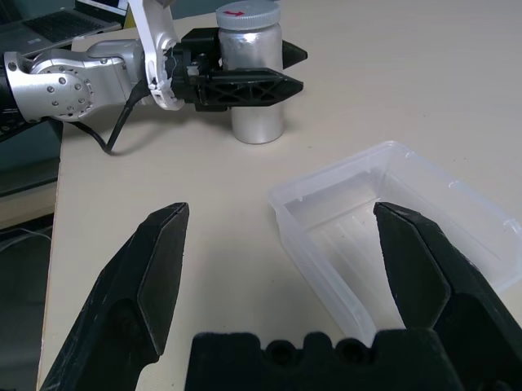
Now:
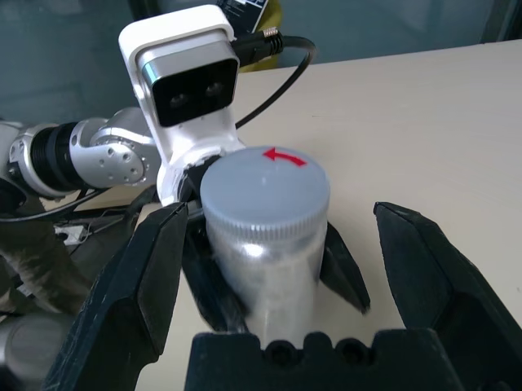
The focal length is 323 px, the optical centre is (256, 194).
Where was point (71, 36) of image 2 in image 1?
out of view
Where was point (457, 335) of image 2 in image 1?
on the gripper
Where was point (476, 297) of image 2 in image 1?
on the gripper
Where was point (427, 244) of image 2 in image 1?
on the gripper
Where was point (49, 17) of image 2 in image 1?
out of view
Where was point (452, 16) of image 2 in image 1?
out of view
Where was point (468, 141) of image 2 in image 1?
[353, 50]
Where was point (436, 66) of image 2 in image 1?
[310, 12]
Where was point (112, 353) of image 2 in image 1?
on the gripper
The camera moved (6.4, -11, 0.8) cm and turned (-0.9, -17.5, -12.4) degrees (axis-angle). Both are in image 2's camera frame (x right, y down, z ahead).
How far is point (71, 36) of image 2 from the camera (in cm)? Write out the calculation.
In image 1: out of view, so can't triangulate
Depth by eye ≈ 114.9 cm
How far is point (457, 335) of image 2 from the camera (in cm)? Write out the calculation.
In image 1: it moves with the camera, so can't triangulate
Depth by eye ≈ 7.7 cm
